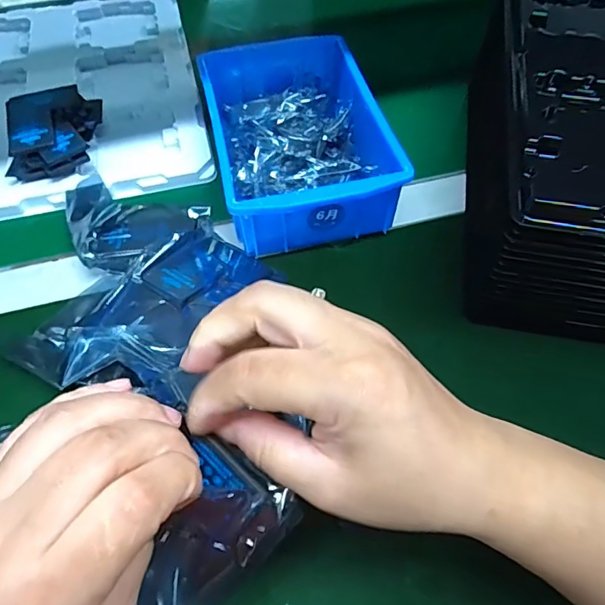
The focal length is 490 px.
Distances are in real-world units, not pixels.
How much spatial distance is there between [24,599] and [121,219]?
1.054ft

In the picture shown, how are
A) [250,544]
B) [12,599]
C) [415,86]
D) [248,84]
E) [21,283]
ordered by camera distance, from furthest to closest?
[415,86], [248,84], [21,283], [250,544], [12,599]

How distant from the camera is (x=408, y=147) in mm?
456

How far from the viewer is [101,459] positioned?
151mm

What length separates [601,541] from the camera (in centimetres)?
18.0

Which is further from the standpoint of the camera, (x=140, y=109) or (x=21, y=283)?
(x=140, y=109)

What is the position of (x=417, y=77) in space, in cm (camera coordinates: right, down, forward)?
(12.2, -23.9, 51.8)

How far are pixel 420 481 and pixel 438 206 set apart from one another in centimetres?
28.9

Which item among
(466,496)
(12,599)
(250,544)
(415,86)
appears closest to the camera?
(12,599)

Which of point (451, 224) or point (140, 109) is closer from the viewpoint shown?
point (451, 224)

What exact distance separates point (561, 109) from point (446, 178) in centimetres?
11.1

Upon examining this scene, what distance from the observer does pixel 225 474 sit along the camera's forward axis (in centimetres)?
19.7

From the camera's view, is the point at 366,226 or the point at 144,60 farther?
the point at 144,60

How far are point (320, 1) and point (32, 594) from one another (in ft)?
2.301

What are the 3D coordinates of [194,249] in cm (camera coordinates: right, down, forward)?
(-8.5, -4.2, 38.3)

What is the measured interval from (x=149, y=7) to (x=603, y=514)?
2.136 ft

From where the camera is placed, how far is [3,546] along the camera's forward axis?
138mm

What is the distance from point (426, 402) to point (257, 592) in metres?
0.167

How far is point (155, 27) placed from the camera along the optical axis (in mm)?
552

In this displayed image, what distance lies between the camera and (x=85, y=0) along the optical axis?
0.581 meters

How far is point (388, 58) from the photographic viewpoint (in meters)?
0.542

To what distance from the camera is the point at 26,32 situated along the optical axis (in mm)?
550

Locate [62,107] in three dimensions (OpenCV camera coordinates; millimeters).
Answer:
(-209, -170, 426)
